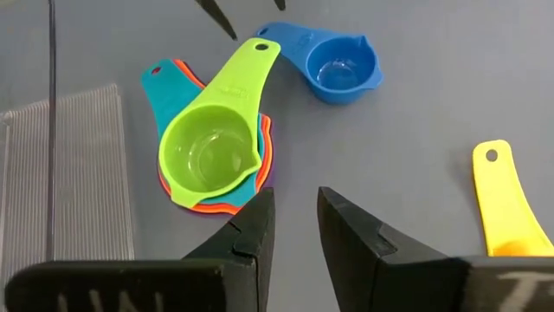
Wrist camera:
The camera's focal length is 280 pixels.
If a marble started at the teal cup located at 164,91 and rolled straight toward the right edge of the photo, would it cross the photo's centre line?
yes
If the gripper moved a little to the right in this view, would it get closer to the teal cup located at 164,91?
no
